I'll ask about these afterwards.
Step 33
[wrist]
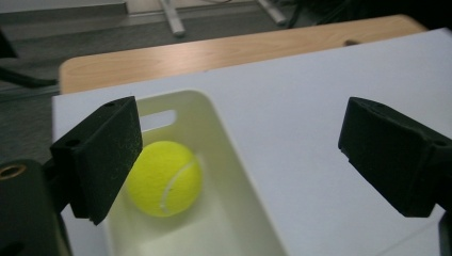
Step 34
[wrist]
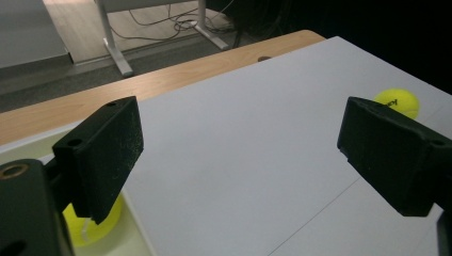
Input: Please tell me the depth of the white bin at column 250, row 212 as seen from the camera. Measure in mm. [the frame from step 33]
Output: Depth: 173 mm.
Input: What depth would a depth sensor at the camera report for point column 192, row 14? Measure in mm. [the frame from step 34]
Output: Close to 2336 mm.
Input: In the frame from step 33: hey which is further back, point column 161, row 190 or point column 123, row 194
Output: point column 123, row 194
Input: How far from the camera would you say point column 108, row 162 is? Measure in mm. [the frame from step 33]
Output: 73 mm from the camera.
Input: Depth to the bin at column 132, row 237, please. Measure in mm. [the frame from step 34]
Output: 247 mm from the camera.
